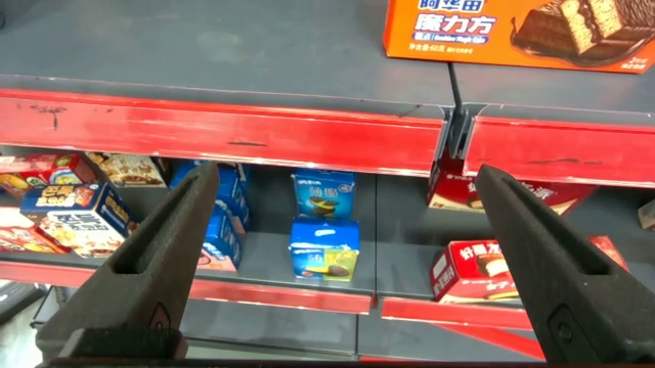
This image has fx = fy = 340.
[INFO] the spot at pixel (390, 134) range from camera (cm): 21.2
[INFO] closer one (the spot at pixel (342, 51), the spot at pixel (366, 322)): spot at pixel (342, 51)
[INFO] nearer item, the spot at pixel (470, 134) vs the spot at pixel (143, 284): spot at pixel (143, 284)
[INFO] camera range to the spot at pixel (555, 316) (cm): 8.1
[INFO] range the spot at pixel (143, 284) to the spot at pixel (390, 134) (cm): 17.0
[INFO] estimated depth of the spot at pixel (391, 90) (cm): 21.4
